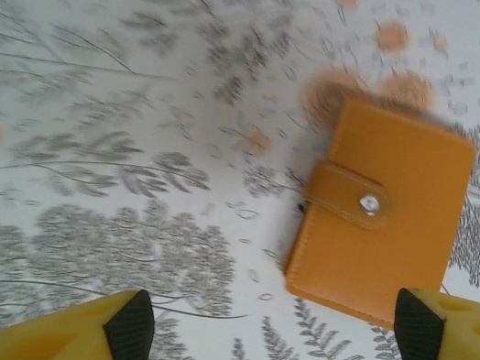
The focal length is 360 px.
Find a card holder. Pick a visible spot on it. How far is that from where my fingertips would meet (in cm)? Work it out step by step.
Where the fingertips would meet: pixel (273, 306), depth ≈ 9.4 cm
Card holder: pixel (385, 198), depth ≈ 16.9 cm
Ahead = object depth − fingertip depth = 16.9 − 9.4 = 7.5 cm
Right of the fingertips ≈ 5.4 cm
Down from the fingertips ≈ -2.4 cm
Total distance = √(ahead² + right² + down²) = √(7.5² + 5.4² + (-2.4)²) = 9.5 cm
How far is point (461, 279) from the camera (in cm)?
18.8
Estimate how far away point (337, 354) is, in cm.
17.8
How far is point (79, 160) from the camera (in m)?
0.192
